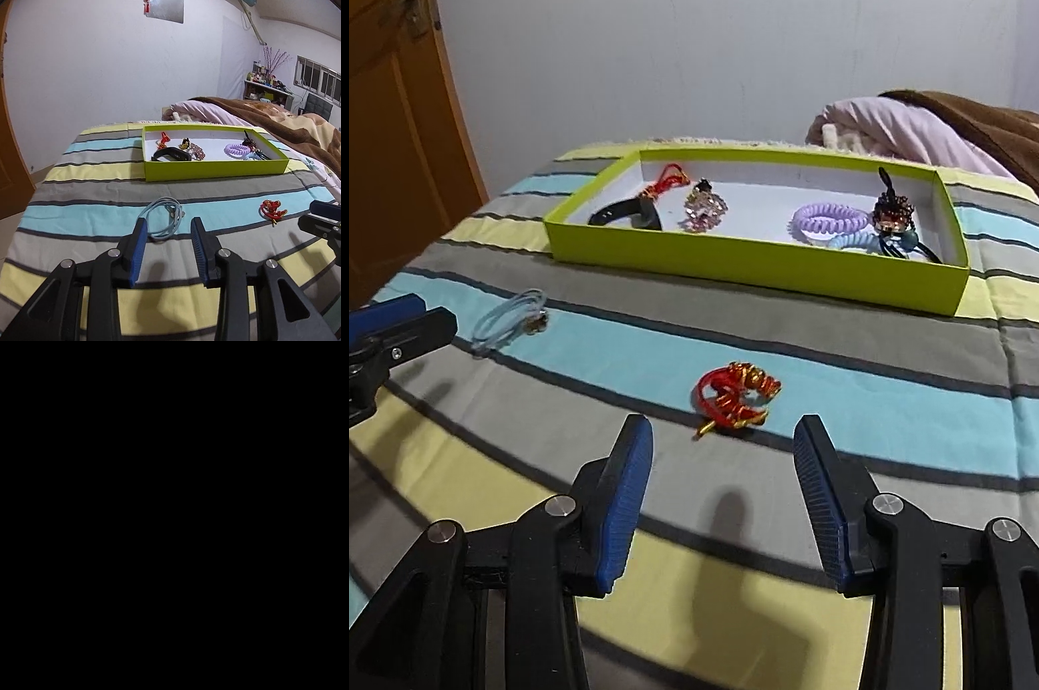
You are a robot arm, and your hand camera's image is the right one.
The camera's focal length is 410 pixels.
* **estimated width of the red knot @ <737, 396>:** 1.5 in.
* **camera-to-red knot @ <737, 396> distance:** 6.9 in.
